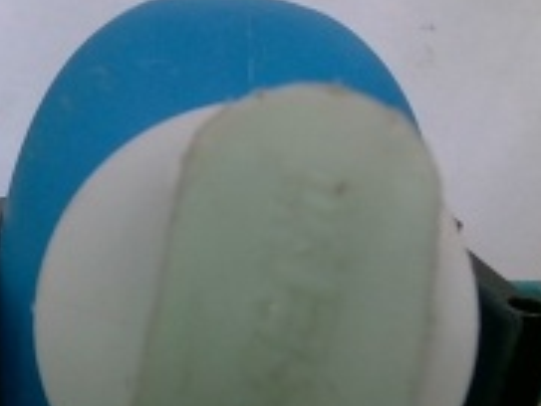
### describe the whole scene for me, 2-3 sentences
A translucent pale green piece with a rounded top fills the middle of the view, overlapping a white rounded shape with a blue border. Behind them is a plain whitish-grey surface. Some dark parts and a bit of teal show at the lower right edge.

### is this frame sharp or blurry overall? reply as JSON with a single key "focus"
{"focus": "blurry"}

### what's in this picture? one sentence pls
A close-up of a pale green, round-ended piece in front of a rounded white and blue object, with a light plain background behind.

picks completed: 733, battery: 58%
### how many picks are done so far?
733 picks are done so far.

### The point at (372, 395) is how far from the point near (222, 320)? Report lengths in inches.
approx. 0.6 inches

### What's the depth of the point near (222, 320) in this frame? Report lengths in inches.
approx. 2.4 inches

